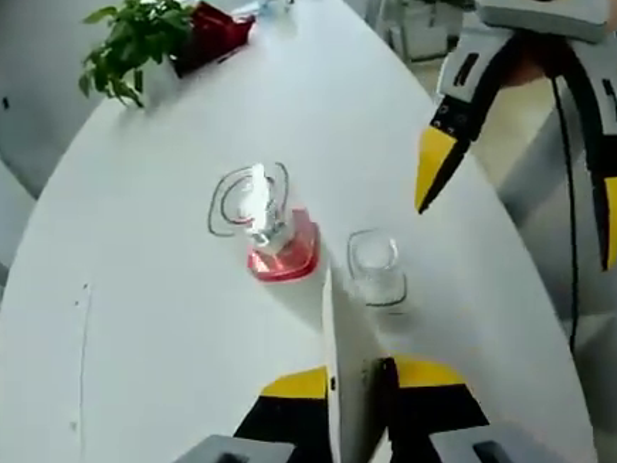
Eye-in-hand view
Operator: I want to know how far pixel 165,152 is from the camera.
Robot: Close to 20.7 inches.
Operator: Estimate the camera's range to pixel 193,92.
Robot: It's about 26.2 inches away.
Operator: How far away does pixel 424,136 sit from the point where this was shot?
Robot: Looks like 6.1 inches.
Operator: Can you tell how far pixel 101,245 is from the camera?
Robot: About 17.1 inches from the camera.
Operator: Tell me how far into the scene pixel 238,119 sits, measured from the camera.
Robot: It's 19.8 inches away.
Operator: Tell me whether pixel 317,346 is closer to the camera than pixel 400,173. Reply YES or NO.
Robot: YES
Operator: What is the Euclidean distance between pixel 317,346 and pixel 400,173?
Robot: Looks like 8.3 inches.
